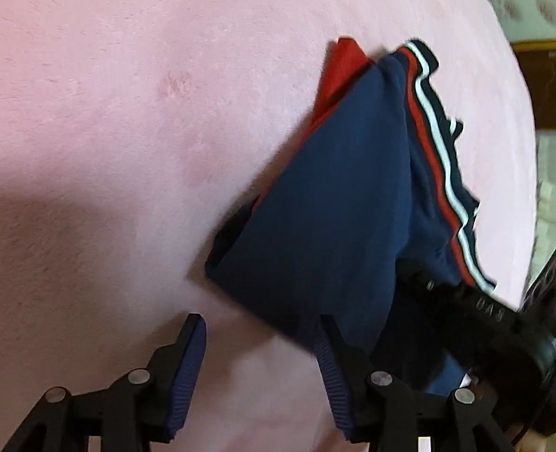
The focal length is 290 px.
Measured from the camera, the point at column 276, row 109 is 13.9 cm away.
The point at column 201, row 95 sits 11.6 cm from the camera.
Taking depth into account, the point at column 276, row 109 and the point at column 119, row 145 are 7.8 cm apart.
